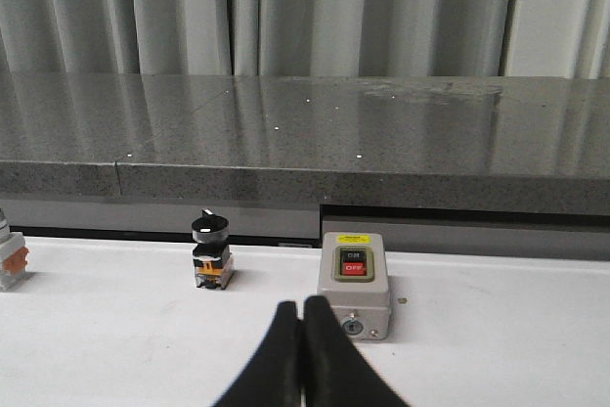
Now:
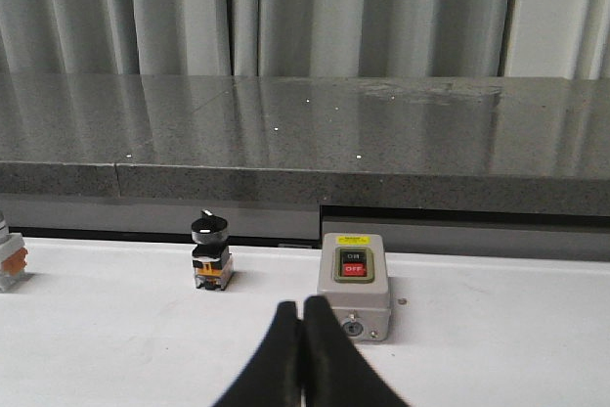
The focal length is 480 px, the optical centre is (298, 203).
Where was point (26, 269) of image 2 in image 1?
[27, 268]
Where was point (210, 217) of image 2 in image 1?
[211, 216]
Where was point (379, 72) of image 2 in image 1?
[380, 72]
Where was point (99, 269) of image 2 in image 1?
[99, 268]
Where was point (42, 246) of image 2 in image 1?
[43, 245]
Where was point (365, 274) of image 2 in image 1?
[365, 273]
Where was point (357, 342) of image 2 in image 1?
[357, 341]
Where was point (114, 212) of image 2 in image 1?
[115, 212]
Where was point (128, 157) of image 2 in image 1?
[129, 156]
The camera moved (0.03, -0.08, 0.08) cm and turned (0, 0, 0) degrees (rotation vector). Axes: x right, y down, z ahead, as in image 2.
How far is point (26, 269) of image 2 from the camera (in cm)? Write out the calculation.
In image 1: (27, 268)
Lens distortion: small
Without the rotation = (27, 268) rotated by (0, 0, 0) degrees = (27, 268)
Disparity in x = 27 - 26 = 1 px, too small to triangulate
Depth ≈ 50.7 cm
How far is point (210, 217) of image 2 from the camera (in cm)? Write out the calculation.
In image 1: (211, 216)
Lens distortion: small
Without the rotation = (211, 216) rotated by (0, 0, 0) degrees = (211, 216)
Disparity in x = 211 - 210 = 1 px, too small to triangulate
Depth ≈ 45.5 cm
